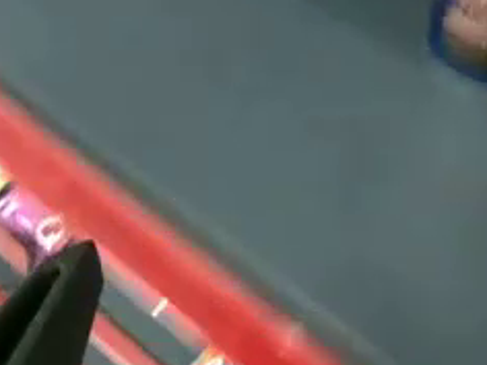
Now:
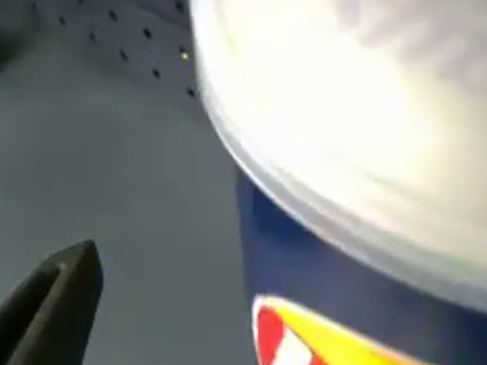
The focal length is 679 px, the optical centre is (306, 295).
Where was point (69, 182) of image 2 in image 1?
out of view
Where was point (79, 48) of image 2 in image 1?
out of view
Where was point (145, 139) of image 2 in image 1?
out of view
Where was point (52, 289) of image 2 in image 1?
on the gripper
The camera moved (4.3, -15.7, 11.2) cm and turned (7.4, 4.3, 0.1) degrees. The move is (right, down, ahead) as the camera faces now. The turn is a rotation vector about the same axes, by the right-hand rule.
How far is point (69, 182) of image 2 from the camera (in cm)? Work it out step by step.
Match in image 1: out of view, so can't triangulate
Depth by eye ~ 31.6 cm
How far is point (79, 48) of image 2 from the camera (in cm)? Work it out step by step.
Match in image 1: out of view, so can't triangulate
Depth by eye ~ 37.0 cm
